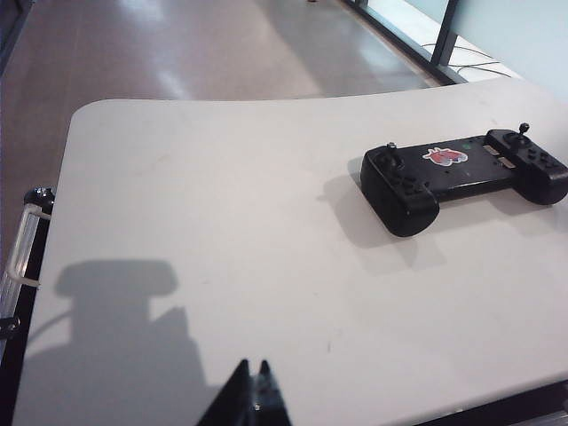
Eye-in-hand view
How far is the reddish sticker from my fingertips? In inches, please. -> 16.4 inches.
